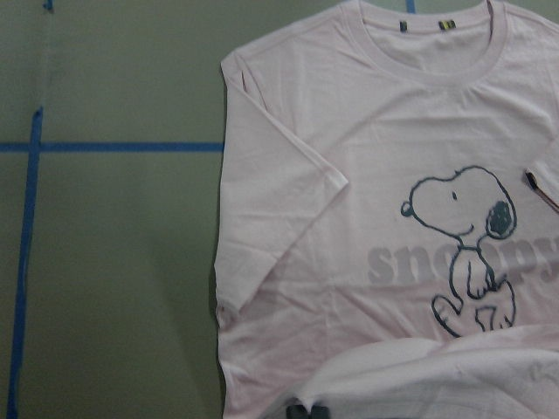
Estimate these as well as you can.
- camera to the point at <40, 213> distance pls
- 38.9 cm
- For this image, is the point at <156, 295> less than 70 cm away from the camera? Reply YES or NO.
- YES
- If I'm looking through this camera, how far away is the point at <205, 123>?
- 41.9 cm
- How far into the scene is the point at <496, 65>, counting from the camera?
- 45.8 cm
- How far apart are the point at <496, 65> and the point at <156, 295> in real space, point to point?
- 44.2 cm
- Find the distance between the point at <40, 213> and the point at <378, 291>.
- 33.5 cm
